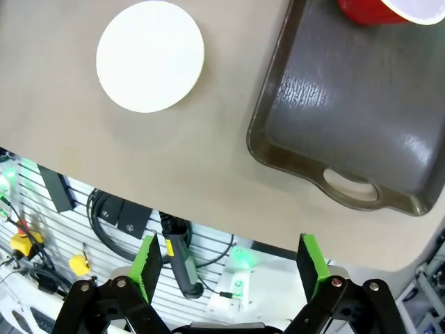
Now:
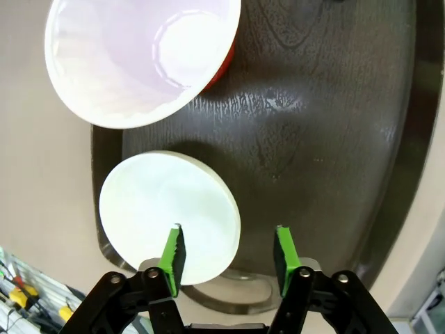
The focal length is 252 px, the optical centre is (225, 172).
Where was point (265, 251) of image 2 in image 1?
[378, 158]
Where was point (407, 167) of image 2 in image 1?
out of view
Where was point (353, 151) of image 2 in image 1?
[435, 95]
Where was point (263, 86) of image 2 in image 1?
[397, 38]
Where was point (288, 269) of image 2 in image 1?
on the gripper
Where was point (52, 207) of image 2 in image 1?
hidden
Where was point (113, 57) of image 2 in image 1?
out of view
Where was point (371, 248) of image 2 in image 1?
[437, 168]
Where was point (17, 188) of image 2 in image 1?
hidden
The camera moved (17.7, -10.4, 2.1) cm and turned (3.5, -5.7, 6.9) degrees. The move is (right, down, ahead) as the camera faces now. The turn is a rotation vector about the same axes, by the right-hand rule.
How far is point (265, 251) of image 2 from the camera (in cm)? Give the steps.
Same point in image 1: (378, 158)
Lens distortion: too large to triangulate
Estimated depth ≈ 23.8 cm
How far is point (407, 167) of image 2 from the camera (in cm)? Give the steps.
Same point in image 1: out of view, so can't triangulate
Estimated depth ≈ 18.1 cm
